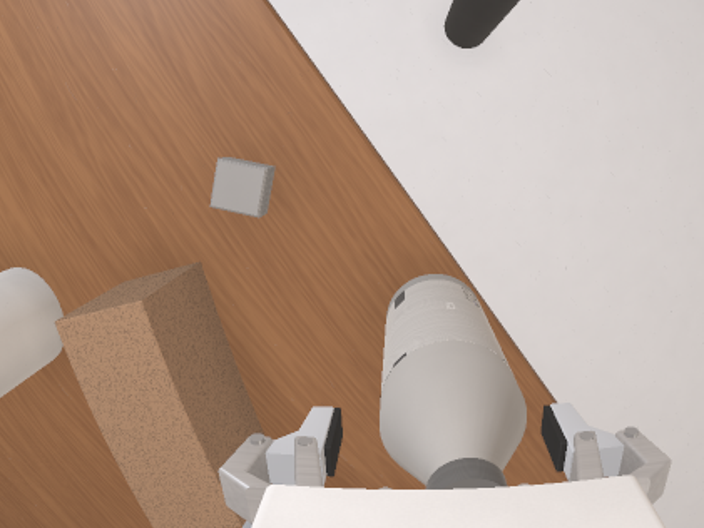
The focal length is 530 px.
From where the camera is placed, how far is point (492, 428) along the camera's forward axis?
7.69 inches

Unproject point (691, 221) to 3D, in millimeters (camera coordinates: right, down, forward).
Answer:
(752, -84, 999)

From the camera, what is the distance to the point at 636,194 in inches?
39.33

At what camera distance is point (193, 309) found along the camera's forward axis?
33.9 centimetres

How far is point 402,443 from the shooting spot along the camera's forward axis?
8.27 inches

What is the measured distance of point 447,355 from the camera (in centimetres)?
22.4

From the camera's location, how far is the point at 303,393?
0.387 metres

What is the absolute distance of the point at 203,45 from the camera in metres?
0.334

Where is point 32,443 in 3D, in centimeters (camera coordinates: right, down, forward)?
(-31.4, 17.8, 43.2)

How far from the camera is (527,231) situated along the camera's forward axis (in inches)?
40.96

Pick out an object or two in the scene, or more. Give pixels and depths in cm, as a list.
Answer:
- box (164, 393): 29.0 cm
- block (241, 186): 33.0 cm
- mug (4, 331): 32.1 cm
- bottle (447, 388): 20.8 cm
